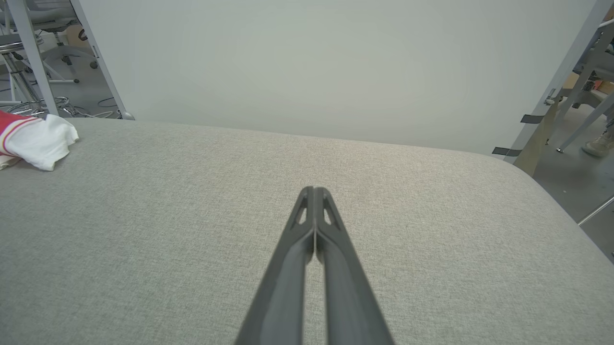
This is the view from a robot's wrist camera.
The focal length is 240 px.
The point at <266, 140> or the point at <540, 217>: which one is farther away from the camera? The point at <266, 140>
